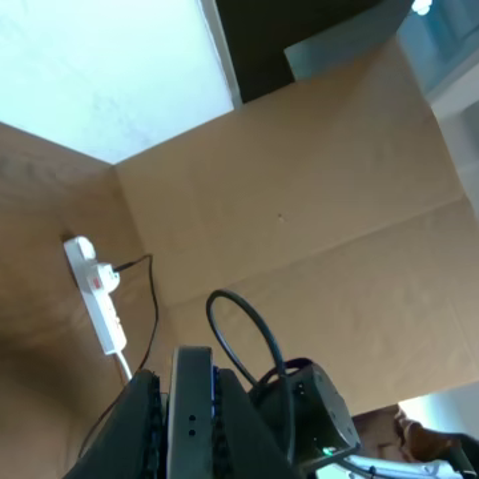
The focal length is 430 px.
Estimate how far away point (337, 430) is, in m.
0.26
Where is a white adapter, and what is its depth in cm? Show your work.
Pixel: (96, 278)
Edges: (81, 236), (124, 347)
Span in pixels = sqrt((124 - 81)**2 + (347 - 236)**2) = 119 px
Actual span ~ 20.7 cm
Distance from the camera = focal length * actual span / span in pixels = 430 * 20.7 / 119 = 74.8 cm
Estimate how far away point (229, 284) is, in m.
1.09
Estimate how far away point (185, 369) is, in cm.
8.7
